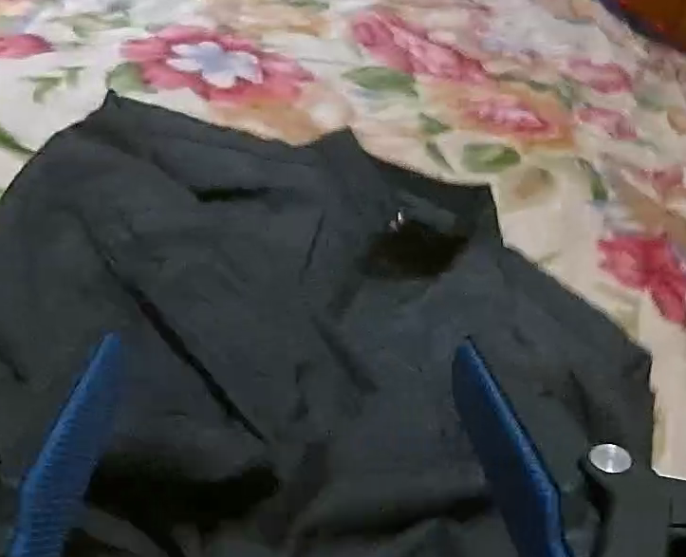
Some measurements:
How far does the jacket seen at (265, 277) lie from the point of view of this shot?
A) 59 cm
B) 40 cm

B)

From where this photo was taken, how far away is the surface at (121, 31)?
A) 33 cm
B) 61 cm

B)

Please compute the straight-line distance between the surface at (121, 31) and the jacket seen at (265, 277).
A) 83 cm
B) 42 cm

B)

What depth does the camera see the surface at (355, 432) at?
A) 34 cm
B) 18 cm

A)

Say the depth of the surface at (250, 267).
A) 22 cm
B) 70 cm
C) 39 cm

C)

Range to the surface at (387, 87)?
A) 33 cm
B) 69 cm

B)

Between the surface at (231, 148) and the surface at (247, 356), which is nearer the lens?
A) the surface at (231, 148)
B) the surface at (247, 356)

B)

